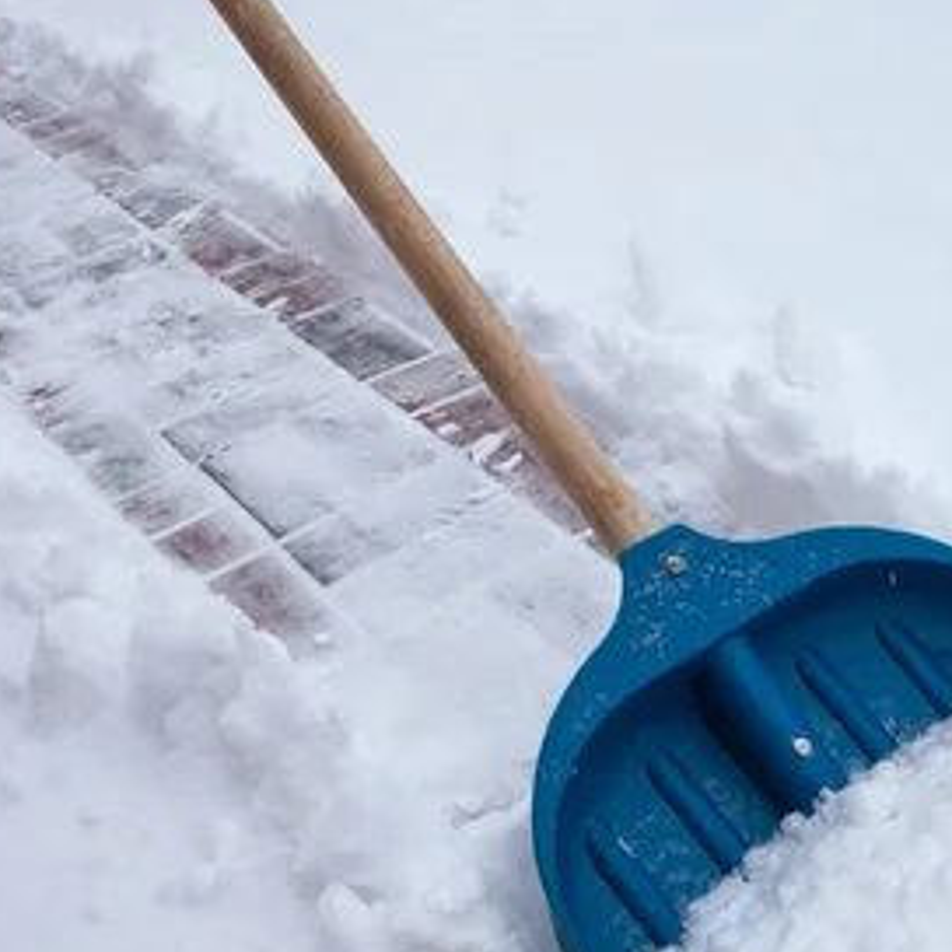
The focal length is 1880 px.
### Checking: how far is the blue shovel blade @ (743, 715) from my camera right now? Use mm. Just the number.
1172

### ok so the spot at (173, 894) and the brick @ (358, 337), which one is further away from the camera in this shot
brick @ (358, 337)

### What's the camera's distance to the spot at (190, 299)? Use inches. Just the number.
72.4

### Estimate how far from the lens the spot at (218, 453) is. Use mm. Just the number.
1638

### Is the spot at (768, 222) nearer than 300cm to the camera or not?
yes

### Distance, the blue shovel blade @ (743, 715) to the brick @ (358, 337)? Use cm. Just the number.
75.5

